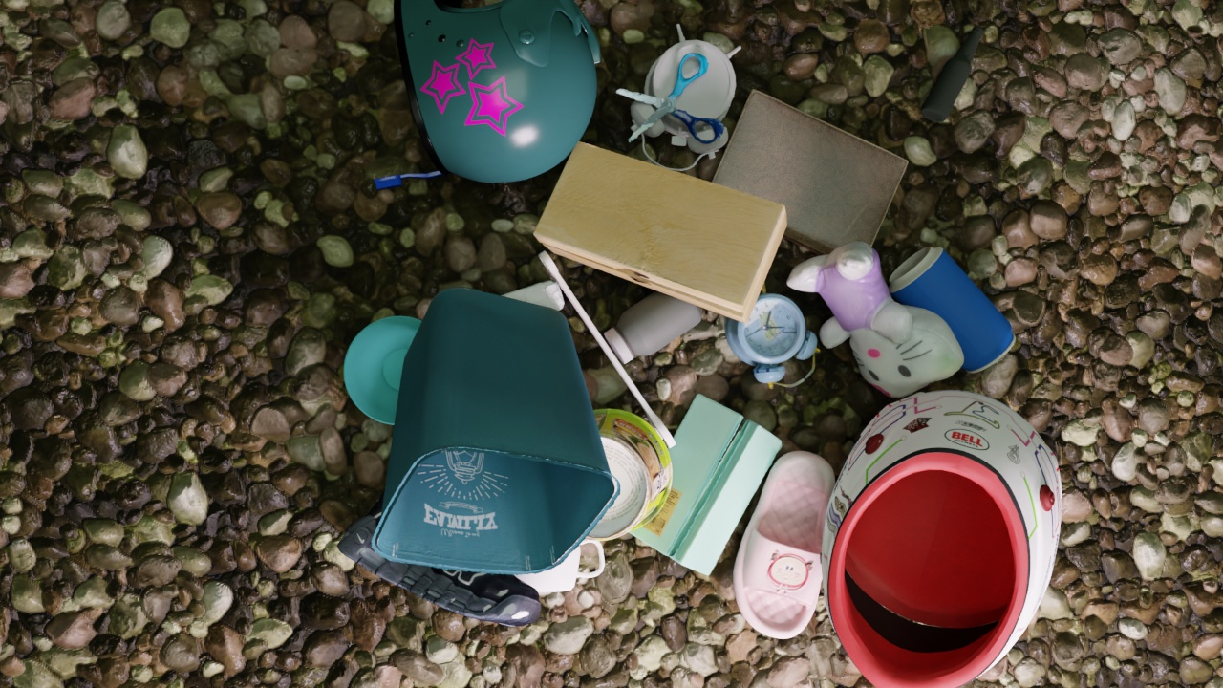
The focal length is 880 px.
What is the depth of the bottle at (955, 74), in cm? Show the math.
Edges: (978, 26), (929, 120)
Actual size across the view ≈ 13.0 cm
Size in pixels = √((978 − 929)² + (120 − 26)²) = 106 px
Depth = focal length × actual size ÷ size in pixels = 880 × 13.0 ÷ 106 = 107.9 cm
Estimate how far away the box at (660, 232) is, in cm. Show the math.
Edges: (553, 188), (770, 266)
Actual size across the view ≈ 25.4 cm
Size in pixels = √((770 − 553)² + (266 − 188)²) = 231 px
Depth = focal length × actual size ÷ size in pixels = 880 × 25.4 ÷ 231 = 96.8 cm
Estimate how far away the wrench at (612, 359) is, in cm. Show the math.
Edges: (541, 252), (673, 447)
Actual size across the view ≈ 27.5 cm
Size in pixels = √((673 − 541)² + (447 − 252)²) = 235 px
Depth = focal length × actual size ÷ size in pixels = 880 × 27.5 ÷ 235 = 103.0 cm
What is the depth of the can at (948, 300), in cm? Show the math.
Edges: (905, 260), (997, 361)
Actual size across the view ≈ 16.3 cm
Size in pixels = √((997 − 905)² + (361 − 260)²) = 137 px
Depth = focal length × actual size ÷ size in pixels = 880 × 16.3 ÷ 137 = 104.7 cm
